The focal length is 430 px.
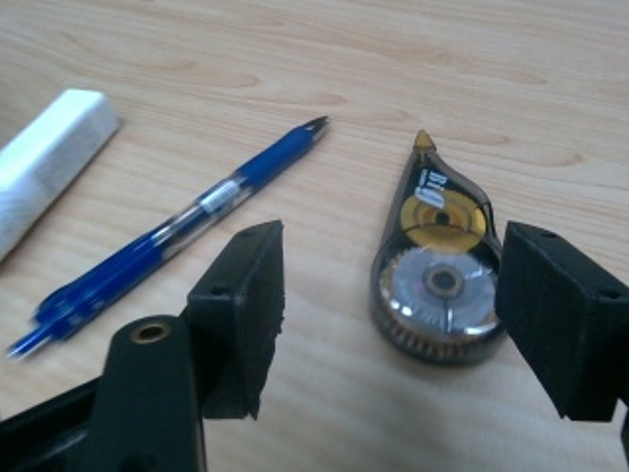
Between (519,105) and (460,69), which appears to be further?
(460,69)

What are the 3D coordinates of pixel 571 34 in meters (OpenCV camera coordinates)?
(0.161, -0.127, 0.254)

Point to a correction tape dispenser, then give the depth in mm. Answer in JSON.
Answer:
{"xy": [437, 270], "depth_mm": 138}

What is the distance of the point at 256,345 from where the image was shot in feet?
0.265

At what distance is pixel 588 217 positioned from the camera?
0.545 feet

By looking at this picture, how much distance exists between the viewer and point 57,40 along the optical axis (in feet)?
0.889

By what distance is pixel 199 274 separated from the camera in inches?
6.29

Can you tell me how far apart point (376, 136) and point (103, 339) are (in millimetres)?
140

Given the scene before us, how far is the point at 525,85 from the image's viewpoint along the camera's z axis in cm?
22.3

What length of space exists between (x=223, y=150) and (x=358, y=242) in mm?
81

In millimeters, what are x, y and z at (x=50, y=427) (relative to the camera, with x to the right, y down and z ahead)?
(-38, 28, 64)

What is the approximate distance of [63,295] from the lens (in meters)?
0.147

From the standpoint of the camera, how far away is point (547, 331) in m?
0.077

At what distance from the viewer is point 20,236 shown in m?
0.169

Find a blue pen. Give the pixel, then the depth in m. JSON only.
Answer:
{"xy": [183, 223], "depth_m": 0.165}

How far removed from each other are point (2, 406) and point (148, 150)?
0.378 ft

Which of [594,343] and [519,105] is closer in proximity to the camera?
[594,343]

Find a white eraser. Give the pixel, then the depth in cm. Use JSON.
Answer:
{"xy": [22, 181], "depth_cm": 16.7}

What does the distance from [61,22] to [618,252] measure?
1.110 feet

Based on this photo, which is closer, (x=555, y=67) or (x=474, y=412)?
(x=474, y=412)
